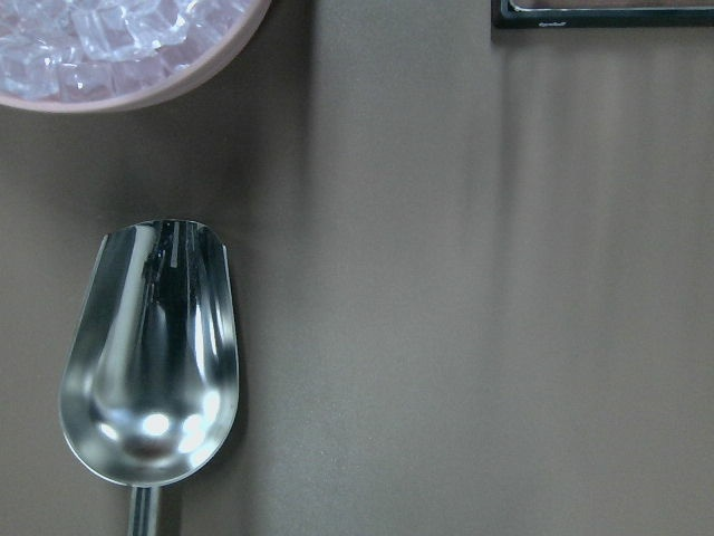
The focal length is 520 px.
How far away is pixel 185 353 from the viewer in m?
0.305

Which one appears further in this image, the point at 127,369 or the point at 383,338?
the point at 383,338

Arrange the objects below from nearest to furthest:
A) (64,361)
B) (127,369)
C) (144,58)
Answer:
(144,58), (127,369), (64,361)

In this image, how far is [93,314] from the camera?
0.970 ft

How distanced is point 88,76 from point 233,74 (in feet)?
0.306

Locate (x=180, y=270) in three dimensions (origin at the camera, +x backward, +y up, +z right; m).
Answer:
(-0.306, -0.003, -0.106)

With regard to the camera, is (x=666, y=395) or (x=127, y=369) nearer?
(x=127, y=369)

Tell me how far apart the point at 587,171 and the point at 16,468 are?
0.409 m

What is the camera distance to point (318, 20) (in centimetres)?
31.2

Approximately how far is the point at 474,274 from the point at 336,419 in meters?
0.129

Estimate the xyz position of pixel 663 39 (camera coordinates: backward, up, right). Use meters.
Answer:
(-0.321, 0.142, 0.190)

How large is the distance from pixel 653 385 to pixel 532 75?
216 mm

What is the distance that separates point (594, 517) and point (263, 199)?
0.994 ft

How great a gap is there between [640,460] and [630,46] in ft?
0.880

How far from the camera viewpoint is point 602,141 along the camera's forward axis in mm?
325

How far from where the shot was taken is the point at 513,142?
32.3 centimetres

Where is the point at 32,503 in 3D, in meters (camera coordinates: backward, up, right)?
(-0.329, -0.152, -0.209)

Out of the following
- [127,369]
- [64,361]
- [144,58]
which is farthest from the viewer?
[64,361]

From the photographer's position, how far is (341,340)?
329 mm

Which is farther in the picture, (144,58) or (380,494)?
(380,494)

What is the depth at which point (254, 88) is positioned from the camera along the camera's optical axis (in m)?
0.314

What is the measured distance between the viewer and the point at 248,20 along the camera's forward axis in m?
0.225

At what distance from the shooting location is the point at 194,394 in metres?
0.304
